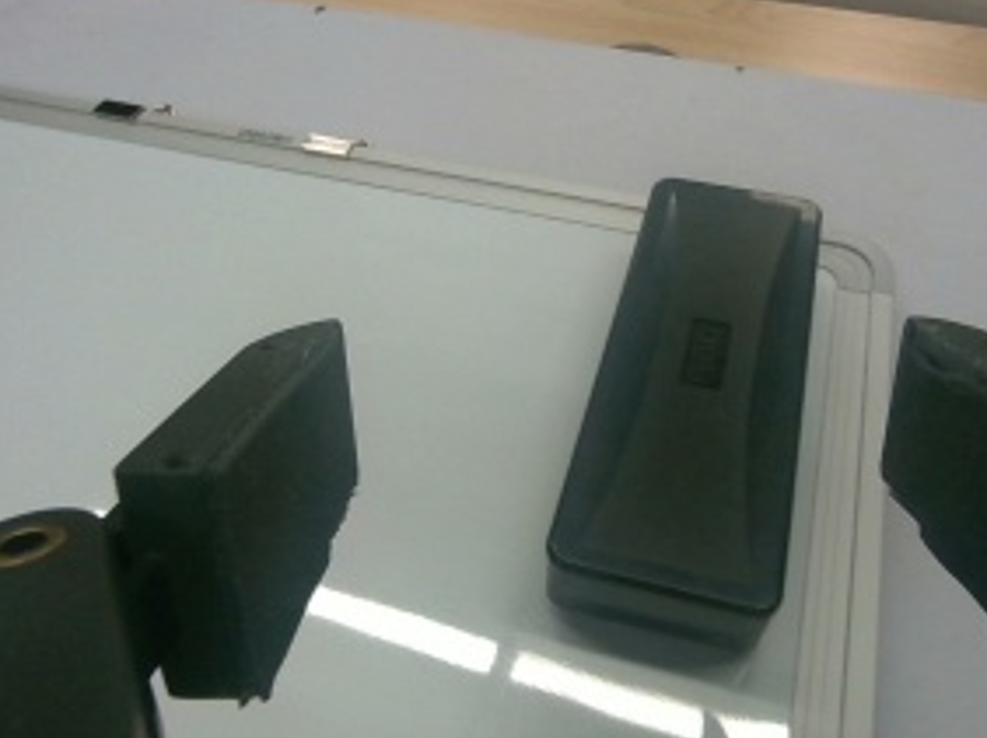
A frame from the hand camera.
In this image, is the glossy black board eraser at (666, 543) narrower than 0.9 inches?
no
